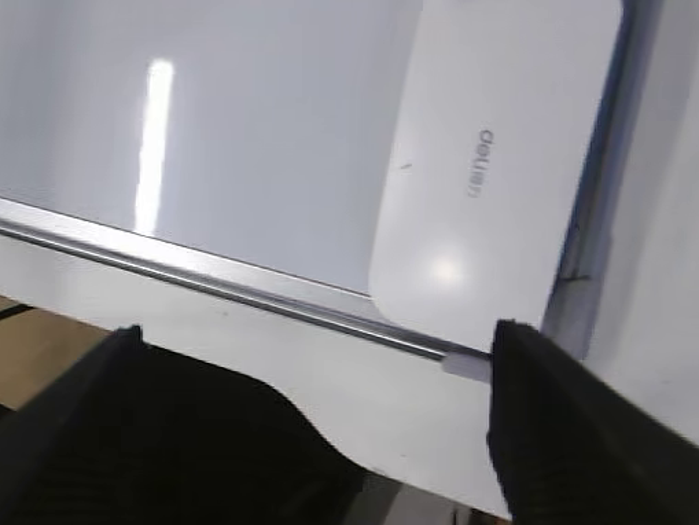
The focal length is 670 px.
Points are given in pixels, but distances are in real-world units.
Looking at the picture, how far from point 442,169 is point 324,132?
0.063 m

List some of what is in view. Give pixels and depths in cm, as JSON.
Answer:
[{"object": "eraser", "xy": [490, 154], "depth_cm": 22.4}]

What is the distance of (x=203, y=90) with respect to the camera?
283 mm

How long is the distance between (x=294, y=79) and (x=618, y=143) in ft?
0.411

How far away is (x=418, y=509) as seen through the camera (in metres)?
0.337

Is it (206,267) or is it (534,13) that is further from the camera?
(206,267)

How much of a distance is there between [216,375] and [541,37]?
0.704 ft

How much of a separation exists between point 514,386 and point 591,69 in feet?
0.460

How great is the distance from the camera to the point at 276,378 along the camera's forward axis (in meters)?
0.315

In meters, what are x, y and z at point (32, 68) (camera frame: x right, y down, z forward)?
(-0.147, -0.090, 0.305)

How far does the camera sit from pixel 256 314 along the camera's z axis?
31.0 centimetres

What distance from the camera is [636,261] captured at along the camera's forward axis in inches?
10.22

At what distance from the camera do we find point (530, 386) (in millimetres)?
101

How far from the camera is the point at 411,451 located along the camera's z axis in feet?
0.995

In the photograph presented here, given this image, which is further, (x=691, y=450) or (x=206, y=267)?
(x=206, y=267)

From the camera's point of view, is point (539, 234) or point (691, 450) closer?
point (691, 450)

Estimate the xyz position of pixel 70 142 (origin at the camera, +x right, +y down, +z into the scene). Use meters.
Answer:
(-0.130, -0.056, 0.308)

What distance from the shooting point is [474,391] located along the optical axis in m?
0.289
